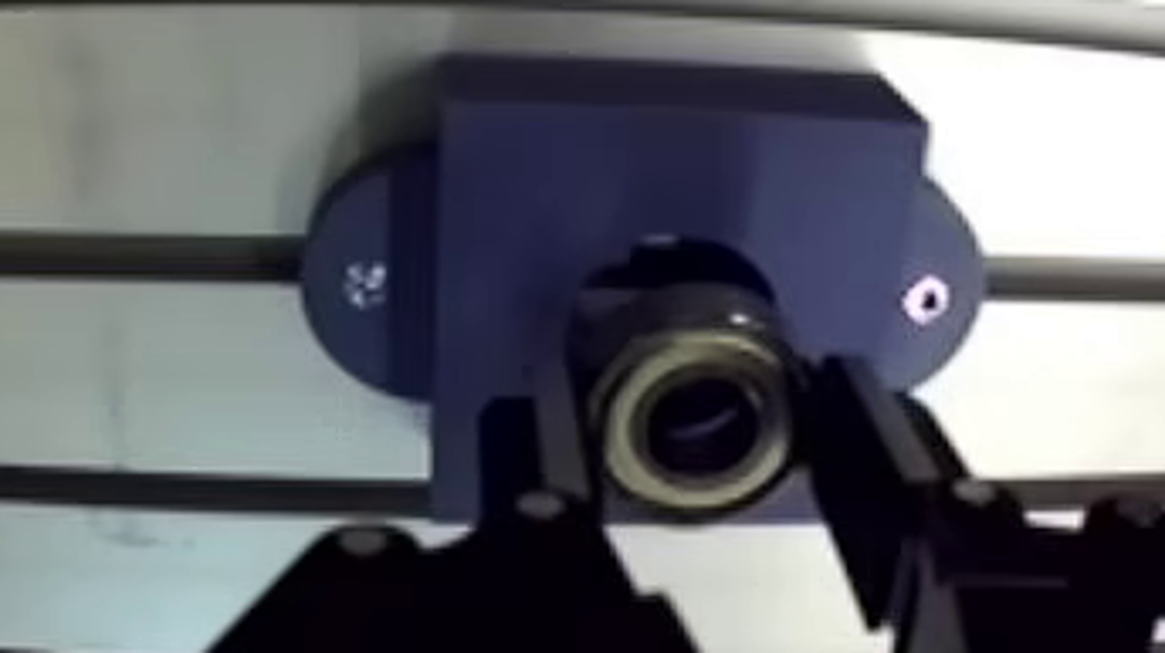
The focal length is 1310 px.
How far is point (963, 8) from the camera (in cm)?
21.2
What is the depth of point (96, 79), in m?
0.208
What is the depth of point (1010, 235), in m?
0.224
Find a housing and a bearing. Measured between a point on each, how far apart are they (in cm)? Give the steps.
Housing: at (658, 177), depth ≈ 19.1 cm
Bearing: at (695, 414), depth ≈ 17.9 cm
Gap in the image plane ≈ 3.4 cm
Depth gap = 19.1 - 17.9 = 1.2 cm
Straight-line distance = sqrt(gap in the image plane^2 + depth gap^2) = sqrt(3.4^2 + 1.2^2) = 3.6 cm
